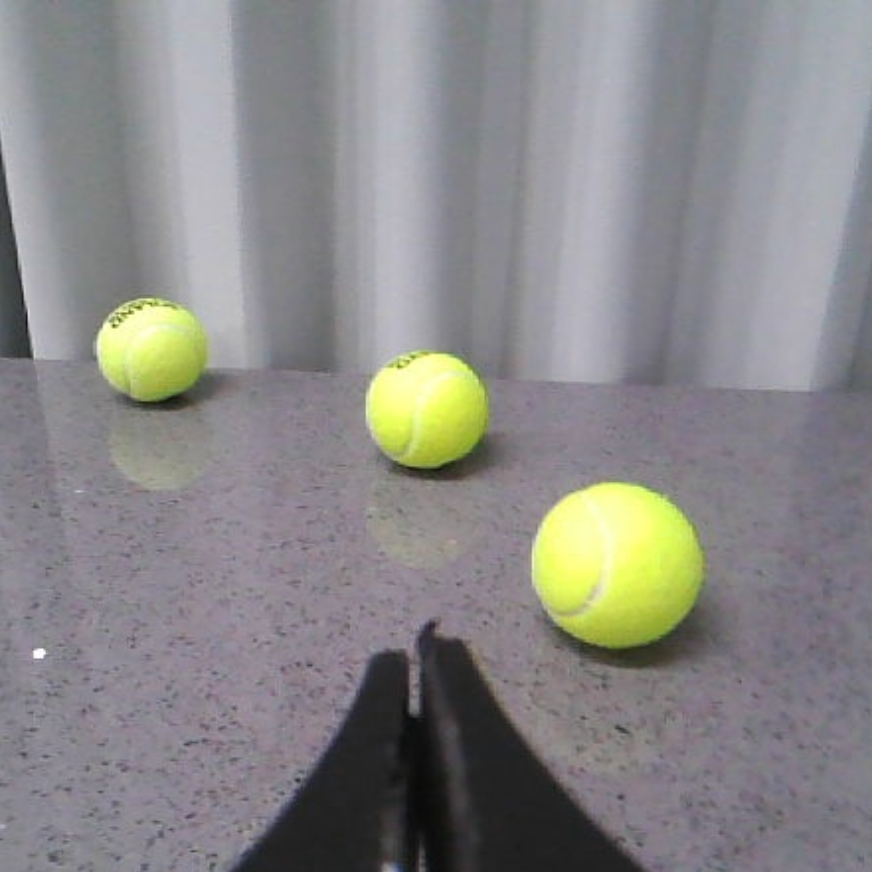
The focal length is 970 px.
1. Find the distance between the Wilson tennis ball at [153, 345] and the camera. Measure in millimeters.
605
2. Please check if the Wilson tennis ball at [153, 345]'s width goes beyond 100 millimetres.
no
